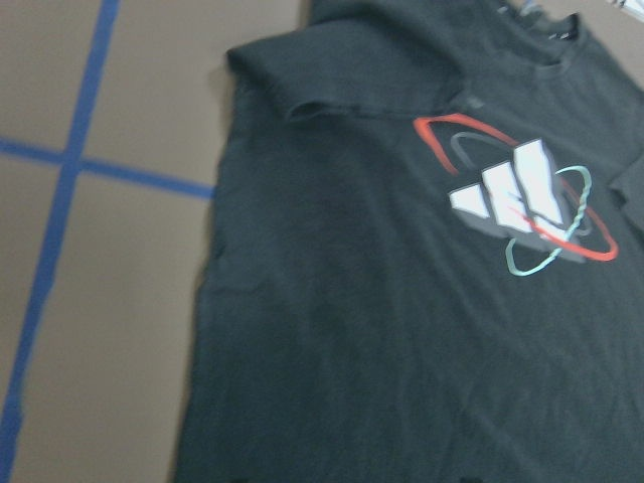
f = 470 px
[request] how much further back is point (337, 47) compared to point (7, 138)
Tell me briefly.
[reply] Just about 95 millimeters.
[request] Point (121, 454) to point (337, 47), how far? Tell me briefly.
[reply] Around 307 millimeters.
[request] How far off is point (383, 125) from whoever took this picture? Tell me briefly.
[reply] 383 millimeters.
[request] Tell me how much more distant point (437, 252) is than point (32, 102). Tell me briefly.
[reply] That's about 108 millimeters.
